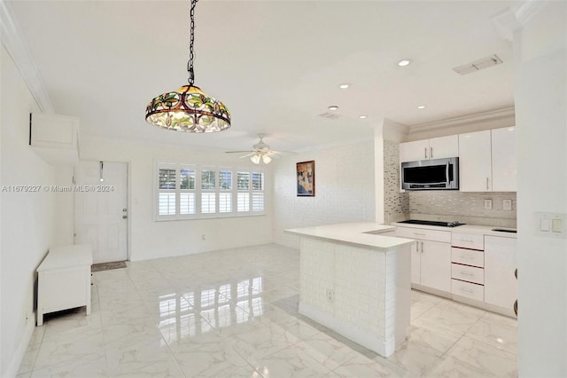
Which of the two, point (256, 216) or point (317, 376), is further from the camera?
point (256, 216)

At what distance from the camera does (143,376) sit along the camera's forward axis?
2.03 m

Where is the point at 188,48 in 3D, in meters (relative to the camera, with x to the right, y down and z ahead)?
(-0.70, -1.03, 2.03)

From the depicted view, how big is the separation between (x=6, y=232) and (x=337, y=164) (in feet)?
16.4

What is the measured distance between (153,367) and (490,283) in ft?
11.5

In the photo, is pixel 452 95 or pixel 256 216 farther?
pixel 256 216

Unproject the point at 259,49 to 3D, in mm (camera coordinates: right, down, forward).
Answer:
(-180, -1033, 2053)

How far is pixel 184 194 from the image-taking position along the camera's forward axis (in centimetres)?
610

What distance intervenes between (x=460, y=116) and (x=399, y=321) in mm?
2848

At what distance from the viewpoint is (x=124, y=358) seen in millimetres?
2258

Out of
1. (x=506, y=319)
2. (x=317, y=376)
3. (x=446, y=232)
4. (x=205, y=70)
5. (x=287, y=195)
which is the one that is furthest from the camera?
(x=287, y=195)

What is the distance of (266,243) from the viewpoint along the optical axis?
731 centimetres

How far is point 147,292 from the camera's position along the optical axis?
3.76 metres

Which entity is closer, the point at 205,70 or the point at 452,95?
the point at 205,70

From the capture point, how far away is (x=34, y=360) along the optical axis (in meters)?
2.23

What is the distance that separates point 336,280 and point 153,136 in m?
4.22

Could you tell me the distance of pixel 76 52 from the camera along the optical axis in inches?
83.5

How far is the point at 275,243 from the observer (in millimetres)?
7340

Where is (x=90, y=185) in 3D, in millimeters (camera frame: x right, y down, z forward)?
(-3583, -74, 5156)

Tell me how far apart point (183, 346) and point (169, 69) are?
2404 mm

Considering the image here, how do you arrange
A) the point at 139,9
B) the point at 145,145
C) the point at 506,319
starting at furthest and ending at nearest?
the point at 145,145 → the point at 506,319 → the point at 139,9

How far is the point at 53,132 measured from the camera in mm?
2668

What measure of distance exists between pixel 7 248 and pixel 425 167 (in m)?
4.45
